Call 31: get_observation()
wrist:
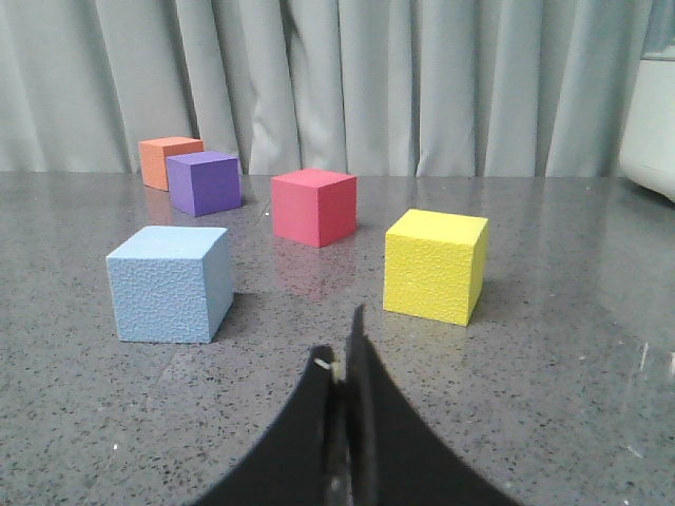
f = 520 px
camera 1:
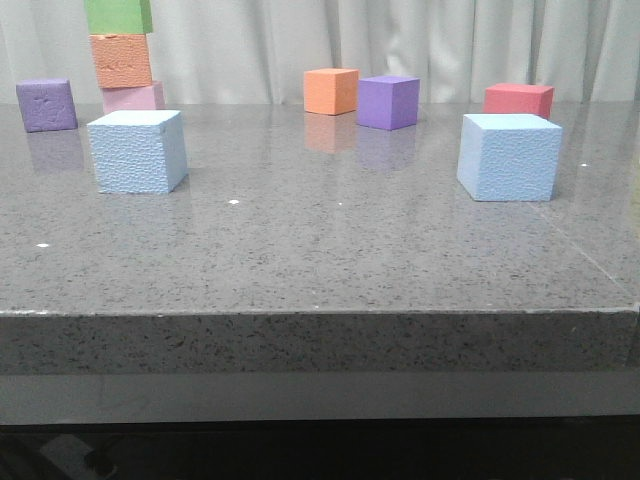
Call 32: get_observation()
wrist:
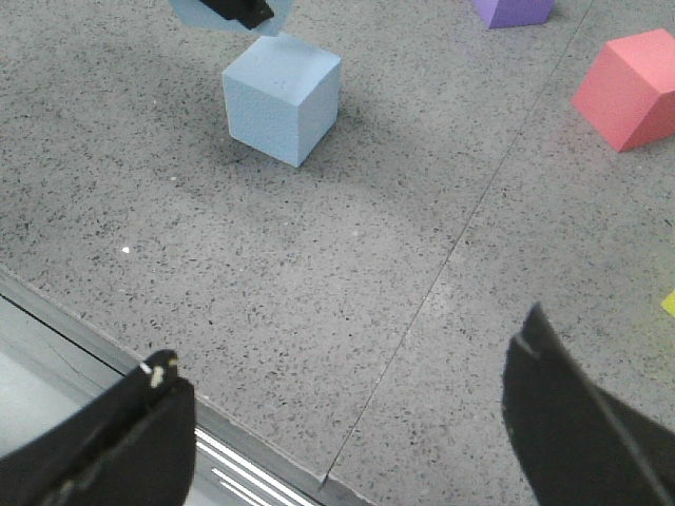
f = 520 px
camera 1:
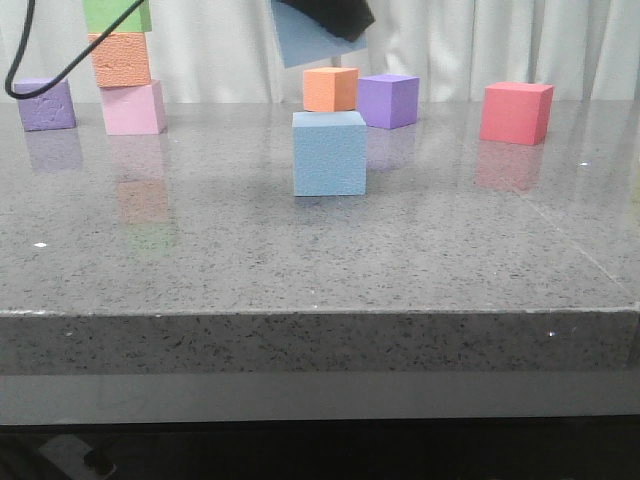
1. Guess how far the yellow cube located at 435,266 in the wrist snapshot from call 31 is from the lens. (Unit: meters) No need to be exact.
0.35
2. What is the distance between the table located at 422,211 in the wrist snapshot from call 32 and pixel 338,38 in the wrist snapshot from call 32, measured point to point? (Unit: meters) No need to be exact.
0.20
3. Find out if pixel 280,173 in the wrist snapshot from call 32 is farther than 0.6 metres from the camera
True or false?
false
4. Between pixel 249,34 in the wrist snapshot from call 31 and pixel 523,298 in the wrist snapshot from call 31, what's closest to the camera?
pixel 523,298 in the wrist snapshot from call 31
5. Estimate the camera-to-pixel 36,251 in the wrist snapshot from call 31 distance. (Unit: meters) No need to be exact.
0.49
